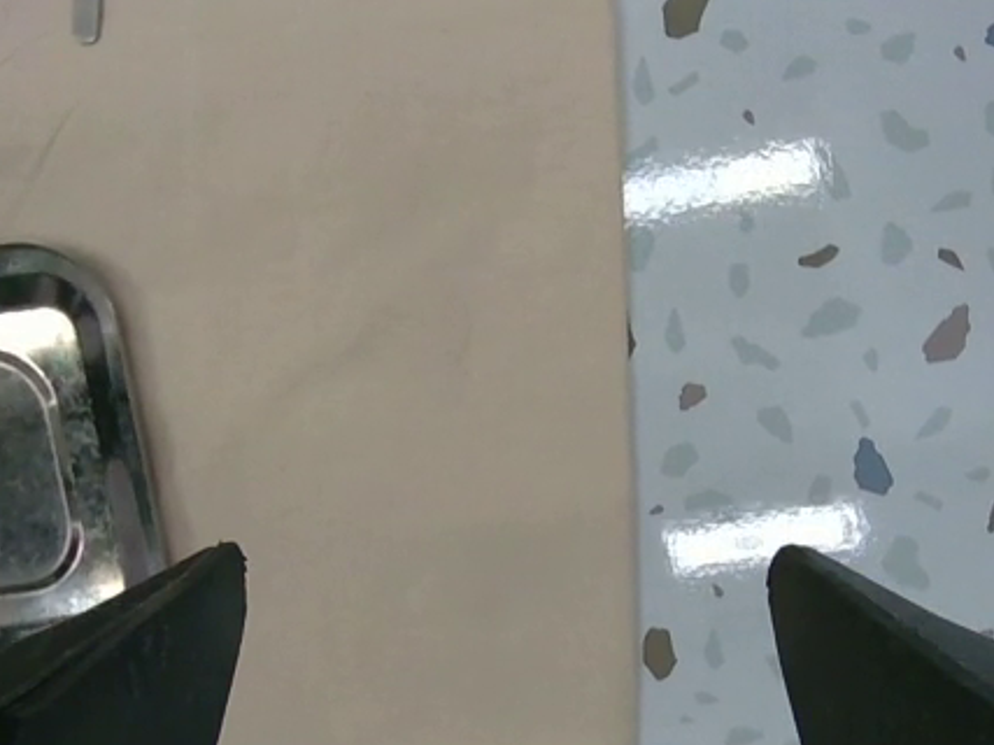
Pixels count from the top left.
I need the approach-axis distance from the fingertips to the thin metal instrument at pixel column 80, row 31. Use cm.

24.0 centimetres

Is the thin metal instrument at pixel column 80, row 31 on the gripper's right or left side?

Left

